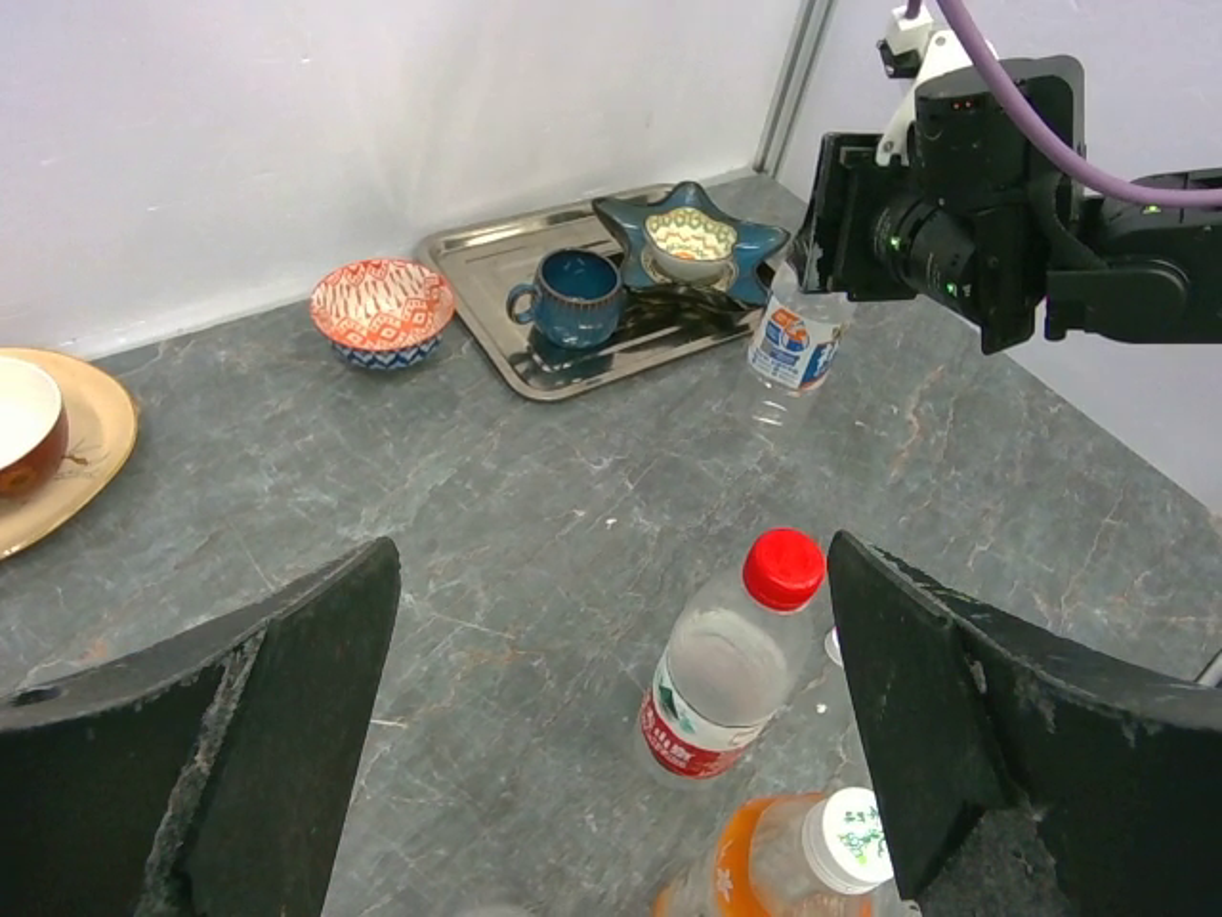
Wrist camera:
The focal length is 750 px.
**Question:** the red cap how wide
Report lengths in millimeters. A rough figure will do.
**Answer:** Just about 30 millimetres.

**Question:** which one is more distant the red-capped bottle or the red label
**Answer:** The red label is farther.

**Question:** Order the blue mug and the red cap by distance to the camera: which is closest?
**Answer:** Looks like the red cap.

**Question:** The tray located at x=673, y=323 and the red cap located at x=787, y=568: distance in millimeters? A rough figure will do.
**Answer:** Around 476 millimetres.

